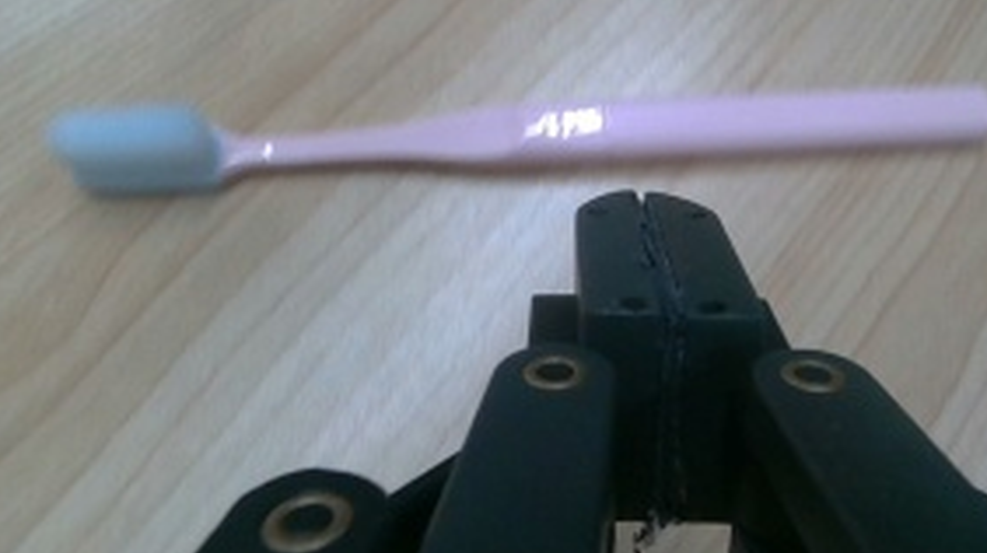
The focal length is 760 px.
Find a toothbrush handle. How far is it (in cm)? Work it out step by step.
Position in the image: (887, 117)
Edges: (754, 96), (756, 152)
Size in pixels = √((756 − 754)² + (152 − 96)²) = 56 px
Physical size ≈ 1.2 cm
Depth = focal length × physical size / size in pixels = 760 × 1.2 / 56 = 16.3 cm
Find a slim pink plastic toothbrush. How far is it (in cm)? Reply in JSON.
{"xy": [141, 148], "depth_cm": 13.8}
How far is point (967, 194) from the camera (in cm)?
16.1
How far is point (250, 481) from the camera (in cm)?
13.0
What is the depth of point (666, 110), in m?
0.162
